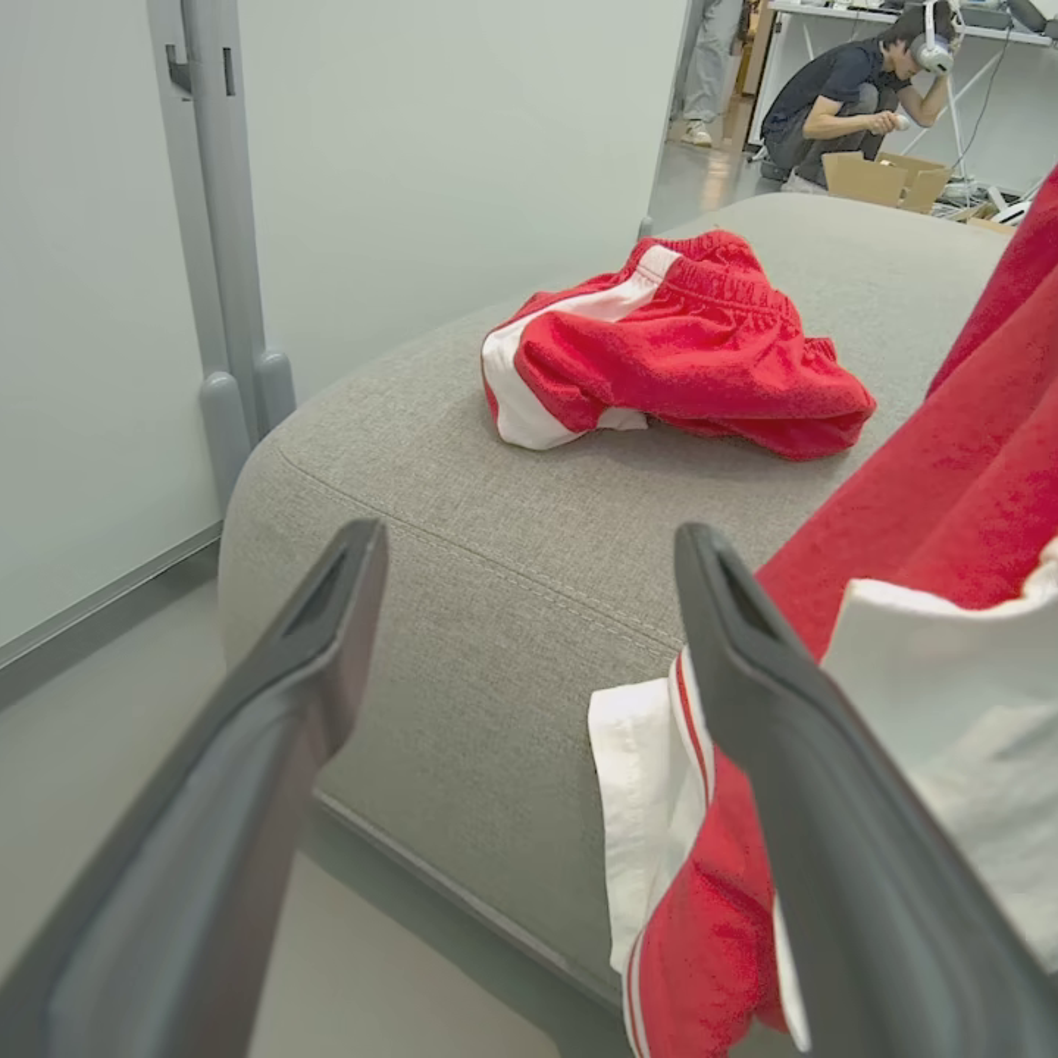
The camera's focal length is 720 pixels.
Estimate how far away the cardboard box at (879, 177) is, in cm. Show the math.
Actual size ~ 34.9 cm
Endpoints: (823, 166), (942, 190)
Apparent size = sqrt((942 - 823)**2 + (190 - 166)**2) = 121 px
Depth = focal length * actual size / apparent size = 720 * 34.9 / 121 = 207.7 cm
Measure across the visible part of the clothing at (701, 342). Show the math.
Actual size ~ 18.5 cm
Endpoints: (487, 335), (832, 347)
Apparent size = sqrt((832 - 487)**2 + (347 - 335)**2) = 345 px
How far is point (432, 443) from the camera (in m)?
0.382
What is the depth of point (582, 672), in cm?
31.0
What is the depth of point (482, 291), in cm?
99.5
